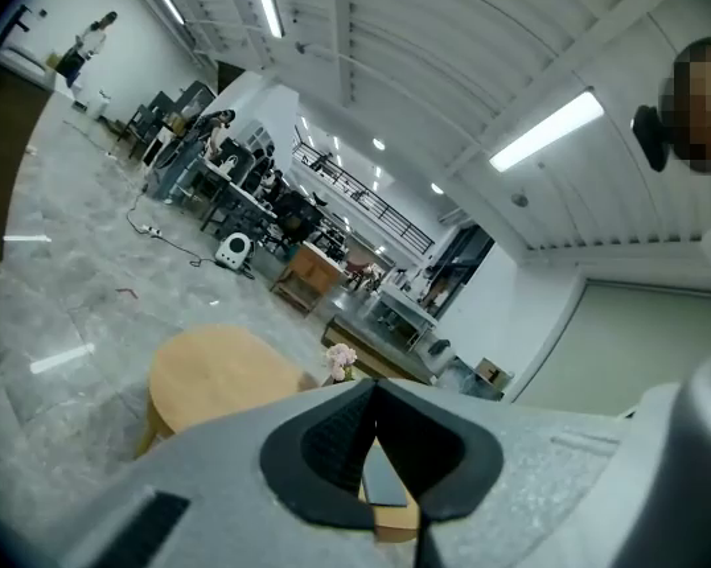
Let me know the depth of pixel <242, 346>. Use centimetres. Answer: In camera coordinates, pixel <242, 346> has a depth of 64.5 centimetres.
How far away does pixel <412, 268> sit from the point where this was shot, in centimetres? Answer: The distance from the camera to pixel <412, 268> is 549.6 centimetres.
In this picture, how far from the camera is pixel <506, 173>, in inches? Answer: The range from the camera to pixel <506, 173> is 69.5 inches.
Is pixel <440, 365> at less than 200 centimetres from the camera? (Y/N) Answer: N.
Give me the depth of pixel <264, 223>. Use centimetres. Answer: Pixel <264, 223> appears at a camera distance of 261.5 centimetres.
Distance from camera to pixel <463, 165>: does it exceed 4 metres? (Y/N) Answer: N.
